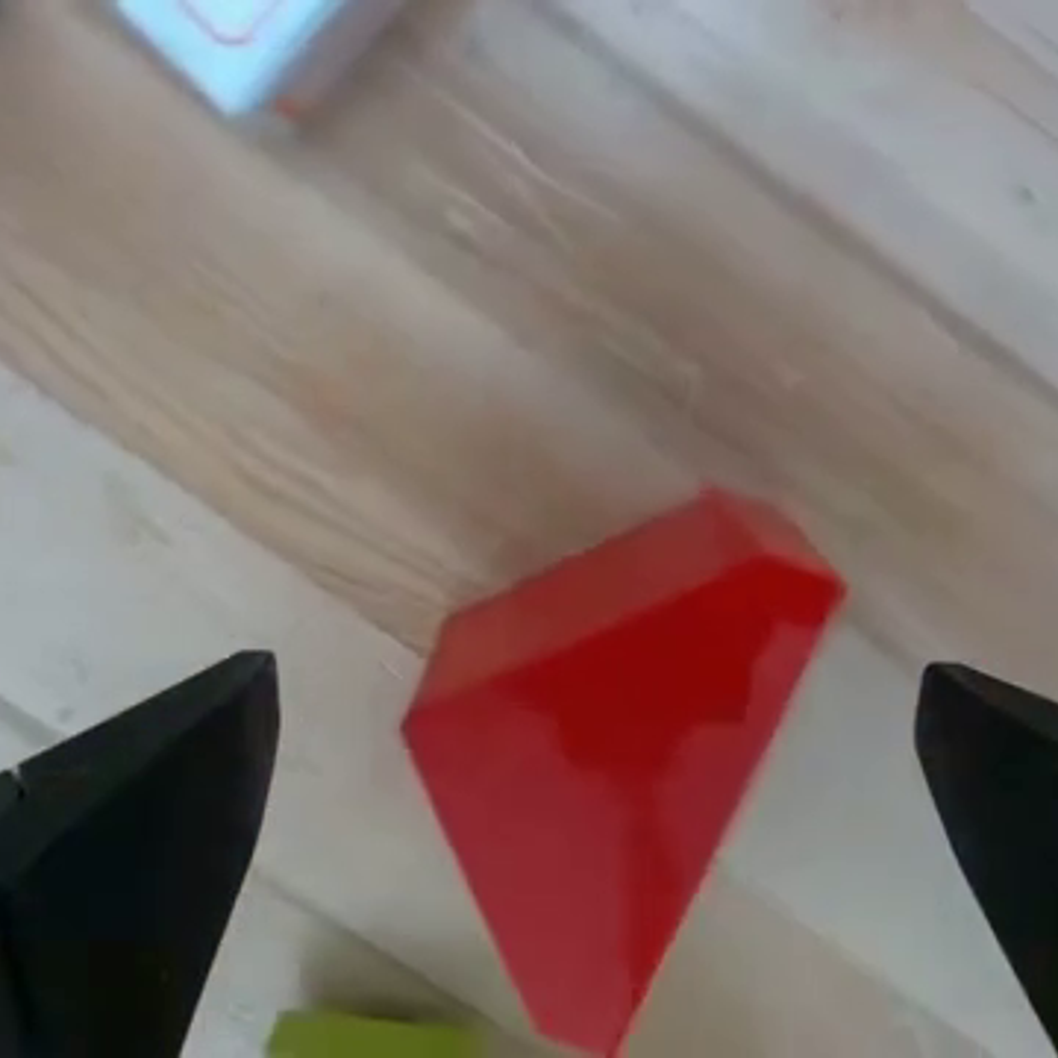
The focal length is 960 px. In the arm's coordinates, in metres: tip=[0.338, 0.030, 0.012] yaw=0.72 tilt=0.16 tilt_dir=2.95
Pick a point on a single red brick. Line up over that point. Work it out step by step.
Single red brick: at (627, 730)
Going straight down, the gripper lands at: (603, 694)
Error right in the picture: about 0.002 m
Error up in the picture: about 0.001 m
Picture right, in the arm's axes = (cos(yaw), sin(yaw)) = (cos(0.72), sin(0.72)) = (0.752, 0.659)
Picture up, in the arm's axes = (-sin(yaw), cos(yaw)) = (-0.659, 0.752)
Move = error right * picture right + error up * picture up = 0.002 * (0.752, 0.659) + 0.001 * (-0.659, 0.752) = (0.001, 0.002) m
Goal = tip + move = (0.338, 0.030) + (0.001, 0.002) = (0.339, 0.032) m
Length of the move = sqrt(0.001^2 + 0.002^2) = 0.002 m
Lined up already (within 0.02 m)? 0.002 < 0.02, so yes
